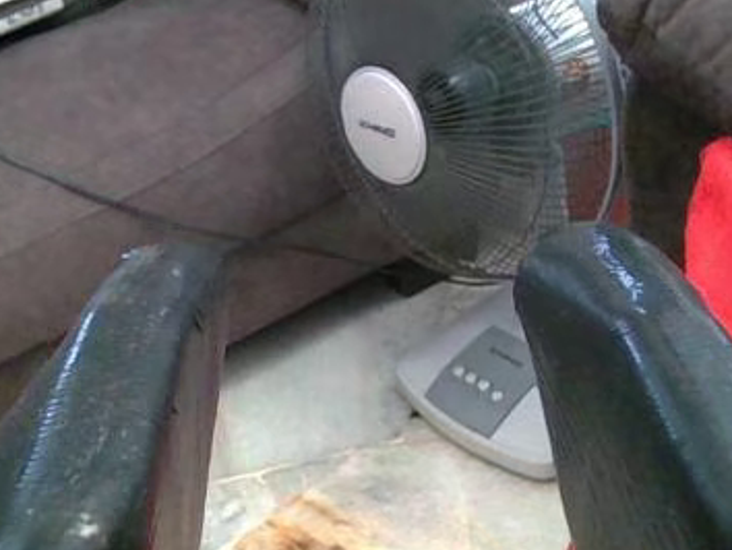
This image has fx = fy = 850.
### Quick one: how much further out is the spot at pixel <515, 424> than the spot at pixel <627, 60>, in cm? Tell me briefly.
Something like 37.8 cm.

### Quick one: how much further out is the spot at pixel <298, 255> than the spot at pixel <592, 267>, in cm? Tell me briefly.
Something like 89.2 cm.

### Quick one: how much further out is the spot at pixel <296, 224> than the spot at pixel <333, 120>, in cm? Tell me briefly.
Something like 20.2 cm.

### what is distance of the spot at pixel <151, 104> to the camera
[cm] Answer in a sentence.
The camera is 82.4 cm from the spot at pixel <151, 104>.

